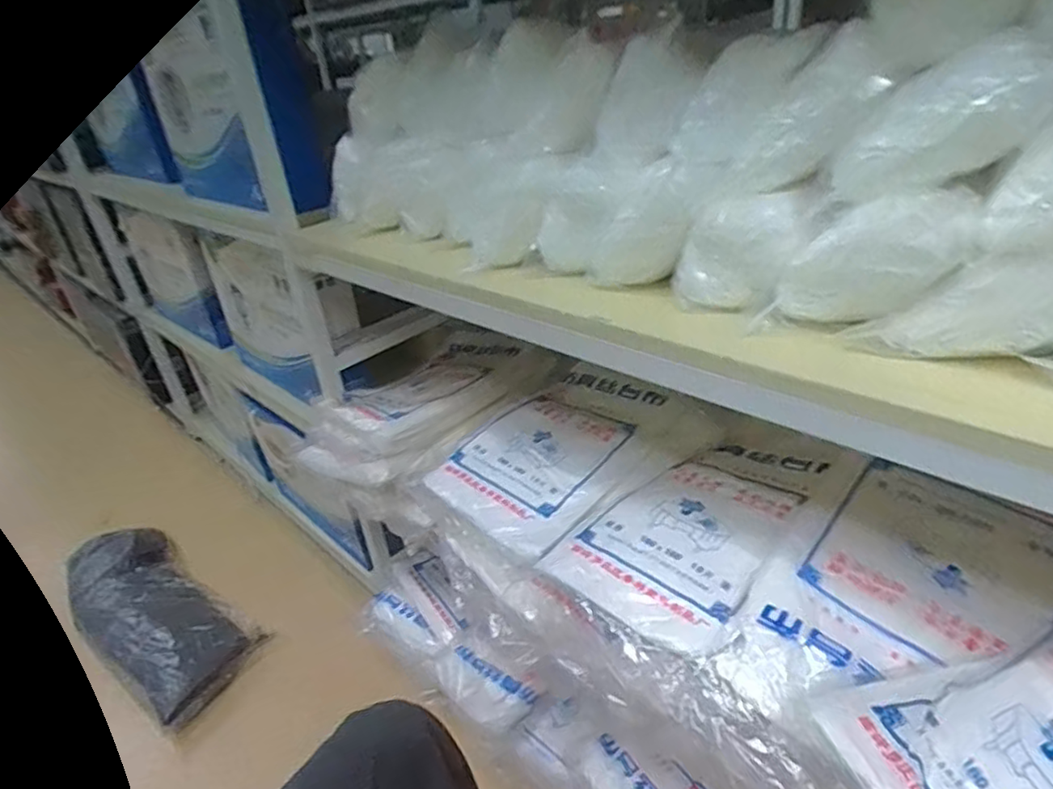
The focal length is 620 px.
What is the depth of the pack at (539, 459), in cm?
82.8
